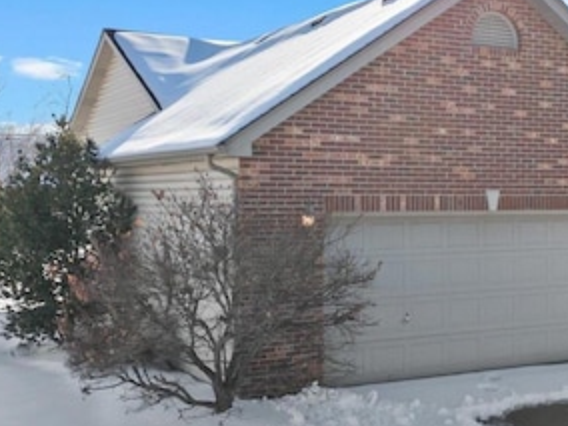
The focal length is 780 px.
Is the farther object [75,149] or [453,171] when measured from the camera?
[75,149]

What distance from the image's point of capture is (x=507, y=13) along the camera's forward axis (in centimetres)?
973

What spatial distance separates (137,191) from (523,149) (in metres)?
5.50

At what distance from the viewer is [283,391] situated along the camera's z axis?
874 centimetres

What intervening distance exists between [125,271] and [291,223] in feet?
6.06

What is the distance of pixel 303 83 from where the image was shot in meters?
8.61

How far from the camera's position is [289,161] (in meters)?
8.80

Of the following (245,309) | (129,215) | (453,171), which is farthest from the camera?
(129,215)

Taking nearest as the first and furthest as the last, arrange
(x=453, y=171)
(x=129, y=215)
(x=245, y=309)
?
1. (x=245, y=309)
2. (x=453, y=171)
3. (x=129, y=215)

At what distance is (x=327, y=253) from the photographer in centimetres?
910

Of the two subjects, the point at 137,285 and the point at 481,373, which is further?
the point at 481,373

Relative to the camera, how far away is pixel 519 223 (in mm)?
10103

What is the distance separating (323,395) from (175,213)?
2629mm

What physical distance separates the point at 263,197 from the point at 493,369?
395cm

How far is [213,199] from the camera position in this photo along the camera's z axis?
8971mm

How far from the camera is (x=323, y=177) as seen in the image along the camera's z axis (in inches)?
353

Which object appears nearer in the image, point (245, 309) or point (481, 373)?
point (245, 309)

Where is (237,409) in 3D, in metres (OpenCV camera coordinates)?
(-0.46, 2.00, 8.25)

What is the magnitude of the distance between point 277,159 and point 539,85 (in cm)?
381

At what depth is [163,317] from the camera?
25.4 ft

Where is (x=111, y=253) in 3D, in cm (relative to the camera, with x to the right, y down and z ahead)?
(-199, 46, 968)

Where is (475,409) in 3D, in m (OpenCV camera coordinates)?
(2.04, 2.11, 8.23)

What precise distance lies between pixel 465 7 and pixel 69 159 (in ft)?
19.5
